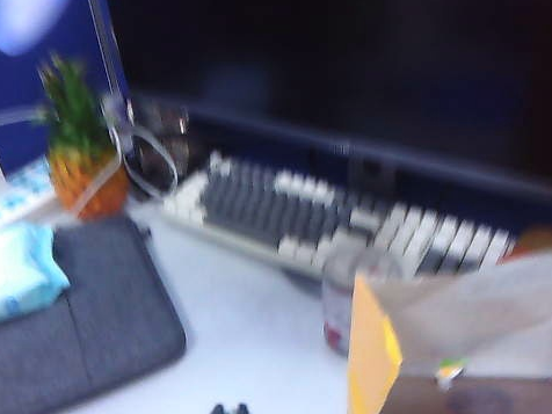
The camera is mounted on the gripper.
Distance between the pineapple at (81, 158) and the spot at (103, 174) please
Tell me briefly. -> roughly 3.6 cm
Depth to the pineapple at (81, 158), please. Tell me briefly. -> I'd estimate 70.2 cm.
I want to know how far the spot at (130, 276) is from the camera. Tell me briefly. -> About 63.2 cm.
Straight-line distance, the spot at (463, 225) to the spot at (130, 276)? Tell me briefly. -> Straight line: 40.0 cm.
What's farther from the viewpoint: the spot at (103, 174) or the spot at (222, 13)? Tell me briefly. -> The spot at (103, 174) is the more distant one.
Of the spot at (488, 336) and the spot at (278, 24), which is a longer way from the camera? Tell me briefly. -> The spot at (278, 24) sits farther back.
